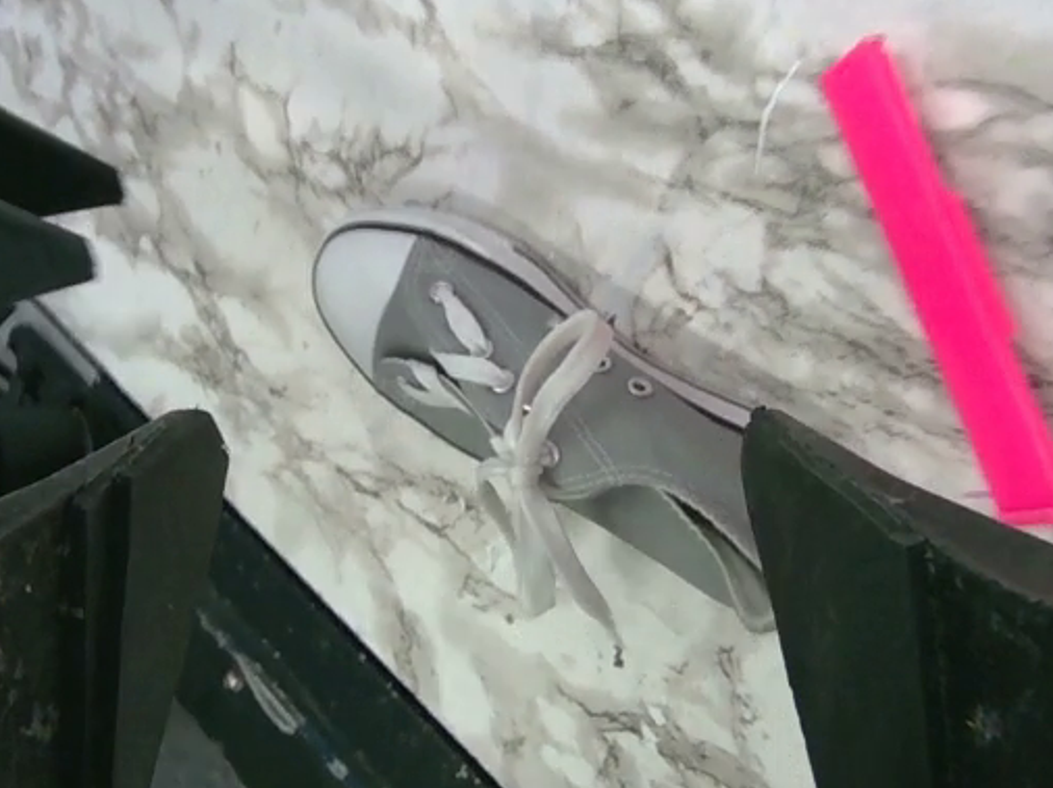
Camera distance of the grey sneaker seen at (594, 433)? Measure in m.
Roughly 0.303 metres from the viewpoint.

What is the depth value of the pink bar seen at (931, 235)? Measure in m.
Maybe 0.278 metres.

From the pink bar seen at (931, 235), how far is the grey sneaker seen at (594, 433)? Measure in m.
Approximately 0.123 metres.

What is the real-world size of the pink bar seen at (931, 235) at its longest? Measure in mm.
I'd put the pink bar seen at (931, 235) at 157 millimetres.

